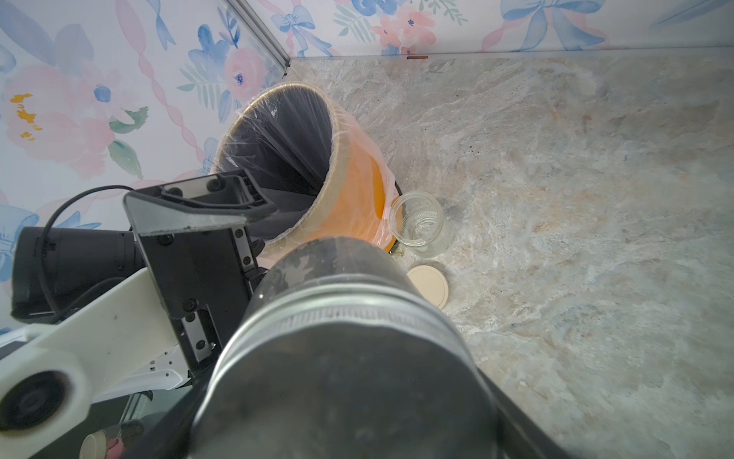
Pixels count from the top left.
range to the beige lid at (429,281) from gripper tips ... 0.394 m
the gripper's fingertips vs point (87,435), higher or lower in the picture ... higher
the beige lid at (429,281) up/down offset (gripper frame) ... 0.196 m down
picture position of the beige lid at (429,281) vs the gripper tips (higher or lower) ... higher
